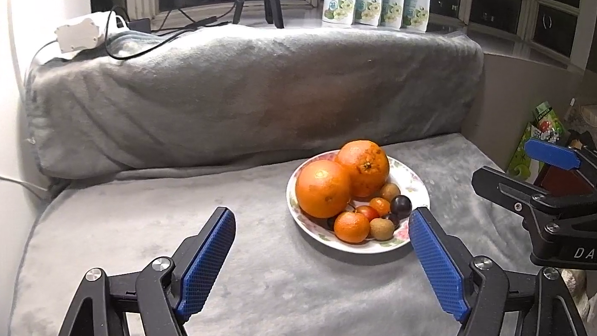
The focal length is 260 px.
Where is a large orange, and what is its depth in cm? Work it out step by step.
Pixel: (366, 161)
Opposite edges: (353, 141), (376, 191)
Apparent size = √((376 - 353)² + (191 - 141)²) = 55 px
Actual size ≈ 7.1 cm
Depth = focal length × actual size / apparent size = 260 × 7.1 / 55 = 33.6 cm
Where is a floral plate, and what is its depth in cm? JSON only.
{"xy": [411, 186], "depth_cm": 33.3}
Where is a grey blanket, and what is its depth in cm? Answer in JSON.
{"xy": [226, 95], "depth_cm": 31.7}
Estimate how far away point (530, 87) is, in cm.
53.9
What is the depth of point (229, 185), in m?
0.351
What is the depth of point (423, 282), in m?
0.232
